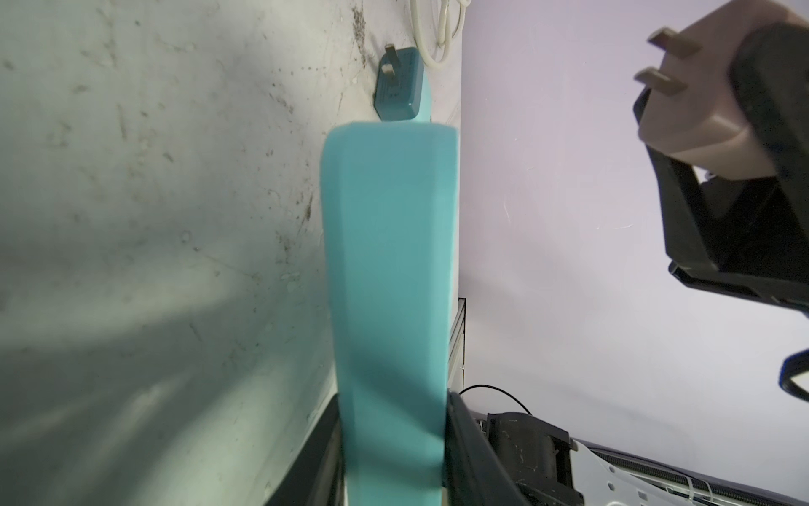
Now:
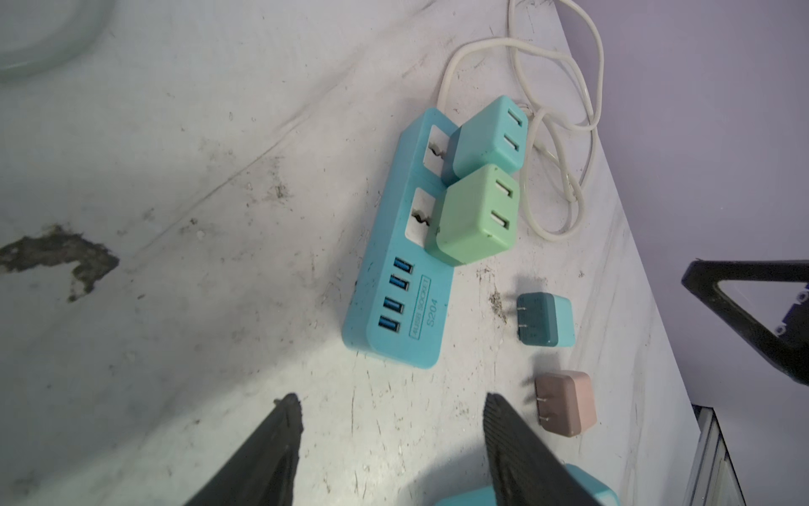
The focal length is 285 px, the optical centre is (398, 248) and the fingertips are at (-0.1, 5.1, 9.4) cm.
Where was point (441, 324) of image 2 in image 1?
out of view
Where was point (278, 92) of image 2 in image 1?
out of view
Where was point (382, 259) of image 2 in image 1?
out of view
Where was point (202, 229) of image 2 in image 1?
out of view
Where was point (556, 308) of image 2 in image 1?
[424, 75]
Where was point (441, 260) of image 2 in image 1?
out of view
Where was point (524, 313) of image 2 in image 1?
[388, 77]
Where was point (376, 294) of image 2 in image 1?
out of view
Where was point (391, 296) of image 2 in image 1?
out of view
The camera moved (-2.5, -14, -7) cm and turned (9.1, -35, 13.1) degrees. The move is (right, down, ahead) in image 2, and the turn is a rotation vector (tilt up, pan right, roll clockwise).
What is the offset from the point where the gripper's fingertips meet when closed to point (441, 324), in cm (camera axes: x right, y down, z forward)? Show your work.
In image 1: out of view, so can't triangulate
Estimated depth ≈ 16.6 cm
Right of the camera ≈ 2.5 cm
Down from the camera ≈ 4.1 cm
From the fingertips = (right, down, depth) - fingertips = (2.5, 4.1, 16.6) - (-0.1, 5.1, 9.4) = (2.6, -1.0, 7.2) cm
Between the fingers? no
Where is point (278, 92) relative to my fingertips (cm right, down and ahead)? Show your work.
In image 1: out of view, so can't triangulate
Estimated depth ≈ 17.3 cm
Right of the camera ≈ -7.3 cm
Down from the camera ≈ -8.9 cm
From the fingertips = (right, down, depth) - fingertips = (-7.3, -8.9, 17.3) - (-0.1, 5.1, 9.4) = (-7.2, -14.0, 7.9) cm
Between the fingers? no
